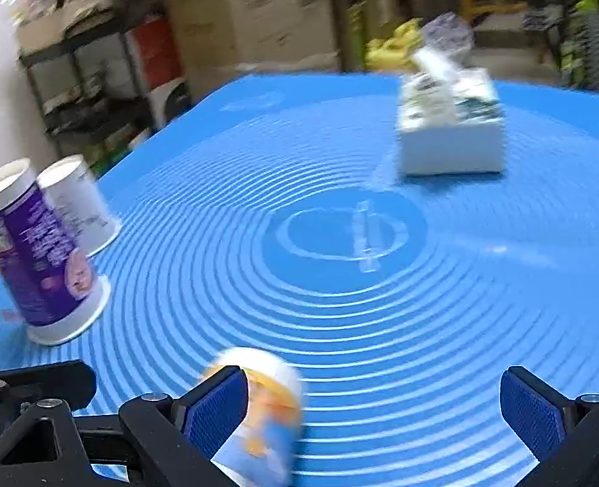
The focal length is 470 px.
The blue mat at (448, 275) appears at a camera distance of 30.7 centimeters.
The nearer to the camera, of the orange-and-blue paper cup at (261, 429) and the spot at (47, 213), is the orange-and-blue paper cup at (261, 429).
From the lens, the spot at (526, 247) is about 31.1 centimeters away.
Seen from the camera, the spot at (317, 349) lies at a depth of 28.3 centimeters.
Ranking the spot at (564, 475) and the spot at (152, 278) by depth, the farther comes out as the spot at (152, 278).
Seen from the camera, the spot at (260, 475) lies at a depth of 18.8 centimeters.
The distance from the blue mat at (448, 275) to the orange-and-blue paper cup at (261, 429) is 16.9 centimeters.
